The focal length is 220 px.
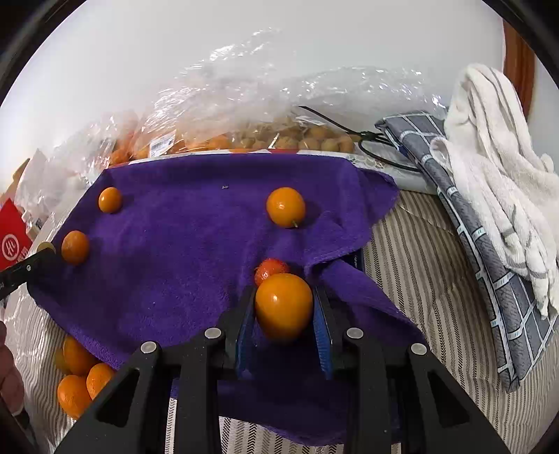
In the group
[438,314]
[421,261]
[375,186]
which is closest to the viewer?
[438,314]

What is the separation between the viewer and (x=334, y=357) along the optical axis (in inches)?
2.73

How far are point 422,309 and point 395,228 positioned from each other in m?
0.081

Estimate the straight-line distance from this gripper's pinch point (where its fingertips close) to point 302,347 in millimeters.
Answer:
33

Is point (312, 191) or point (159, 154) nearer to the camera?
point (312, 191)

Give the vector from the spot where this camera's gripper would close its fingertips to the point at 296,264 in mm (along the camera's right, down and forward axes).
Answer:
(8, -18, 21)

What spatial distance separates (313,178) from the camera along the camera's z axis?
0.192 metres

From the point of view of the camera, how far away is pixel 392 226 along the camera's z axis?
0.602 ft

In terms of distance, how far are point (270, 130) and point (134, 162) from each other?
0.646 ft

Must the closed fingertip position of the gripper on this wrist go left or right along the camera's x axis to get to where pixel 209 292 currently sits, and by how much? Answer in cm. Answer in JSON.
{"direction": "left", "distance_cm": 5.3}

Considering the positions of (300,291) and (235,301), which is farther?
(235,301)

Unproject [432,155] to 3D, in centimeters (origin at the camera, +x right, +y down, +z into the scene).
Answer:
(14.2, -7.8, 15.9)

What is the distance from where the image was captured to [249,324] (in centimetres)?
8.9

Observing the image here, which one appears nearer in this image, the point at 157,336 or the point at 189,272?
the point at 157,336

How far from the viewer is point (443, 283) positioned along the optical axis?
14.0cm

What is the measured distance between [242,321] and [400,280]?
0.123 m

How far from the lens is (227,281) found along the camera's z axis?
148mm

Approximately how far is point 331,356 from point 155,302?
0.434 feet

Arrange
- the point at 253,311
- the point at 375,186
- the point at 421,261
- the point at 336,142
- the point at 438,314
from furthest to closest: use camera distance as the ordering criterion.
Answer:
the point at 336,142
the point at 375,186
the point at 421,261
the point at 438,314
the point at 253,311

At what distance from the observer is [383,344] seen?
0.071 meters

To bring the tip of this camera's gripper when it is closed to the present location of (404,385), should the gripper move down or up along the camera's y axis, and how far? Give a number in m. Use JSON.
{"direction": "down", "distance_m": 0.018}

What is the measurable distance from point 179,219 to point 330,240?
0.481 feet

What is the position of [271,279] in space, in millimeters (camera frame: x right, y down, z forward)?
(-6, 21, 108)

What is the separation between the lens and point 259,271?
0.131 meters

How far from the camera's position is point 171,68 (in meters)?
0.247

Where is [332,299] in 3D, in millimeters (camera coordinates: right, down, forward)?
(26, 33, 108)

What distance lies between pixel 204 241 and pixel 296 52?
0.246 m
